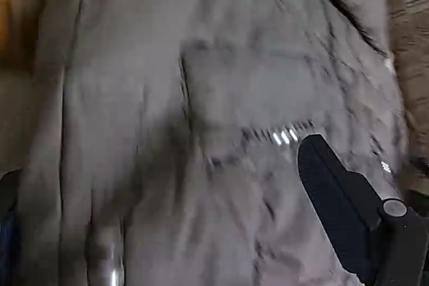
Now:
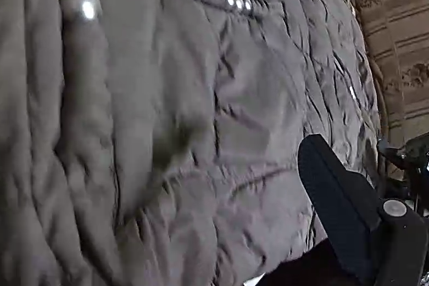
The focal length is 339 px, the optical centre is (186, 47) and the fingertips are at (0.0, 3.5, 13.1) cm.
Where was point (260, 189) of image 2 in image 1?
out of view
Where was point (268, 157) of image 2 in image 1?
[299, 280]
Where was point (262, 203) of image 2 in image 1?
out of view
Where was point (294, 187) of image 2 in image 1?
out of view
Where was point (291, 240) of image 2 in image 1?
out of view
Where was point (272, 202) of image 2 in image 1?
out of view
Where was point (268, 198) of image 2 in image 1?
out of view
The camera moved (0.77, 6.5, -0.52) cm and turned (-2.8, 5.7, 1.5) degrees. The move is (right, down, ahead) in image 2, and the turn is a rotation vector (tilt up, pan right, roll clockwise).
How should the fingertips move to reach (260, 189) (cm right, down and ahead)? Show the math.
Same point in image 1: out of view, so can't triangulate
Estimated depth ~ 15.7 cm
Right of the camera ~ 3.8 cm
Down from the camera ~ 7.1 cm
Offset = (right, down, depth) - fingertips = (3.8, 7.1, 15.7) - (0.0, 3.5, 13.1) = (3.8, 3.6, 2.6) cm
Would the fingertips close on that exact spot? no
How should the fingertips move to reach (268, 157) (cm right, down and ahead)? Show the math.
Same point in image 1: (299, 280)
Lens distortion: too large to triangulate
Estimated depth ~ 16.5 cm
Right of the camera ~ 4.3 cm
Down from the camera ~ 5.7 cm
Offset = (right, down, depth) - fingertips = (4.3, 5.7, 16.5) - (0.0, 3.5, 13.1) = (4.3, 2.2, 3.4) cm
Would the fingertips close on that exact spot? no
